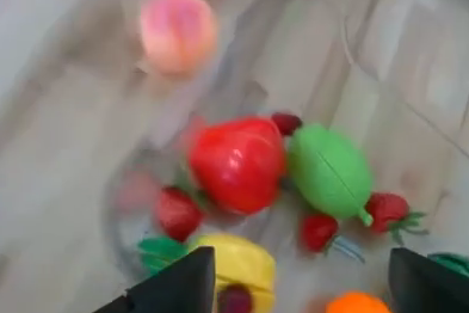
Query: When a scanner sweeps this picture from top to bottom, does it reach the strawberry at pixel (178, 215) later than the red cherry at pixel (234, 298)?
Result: no
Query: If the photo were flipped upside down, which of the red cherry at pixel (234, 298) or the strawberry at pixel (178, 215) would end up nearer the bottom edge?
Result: the strawberry
